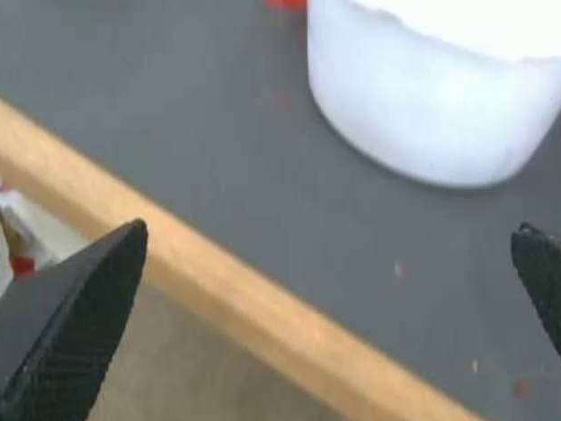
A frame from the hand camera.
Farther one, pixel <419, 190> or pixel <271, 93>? Looks like pixel <271, 93>.
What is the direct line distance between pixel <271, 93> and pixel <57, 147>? Estimated: 6.2 inches.
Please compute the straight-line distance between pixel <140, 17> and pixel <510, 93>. Straight line: 12.3 inches.
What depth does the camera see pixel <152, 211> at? That's 10.3 inches.
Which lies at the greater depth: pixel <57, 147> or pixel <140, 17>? Pixel <140, 17> lies farther out.
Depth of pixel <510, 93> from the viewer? Somewhere near 9.9 inches.
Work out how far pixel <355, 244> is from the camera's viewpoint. 10.4 inches, roughly.
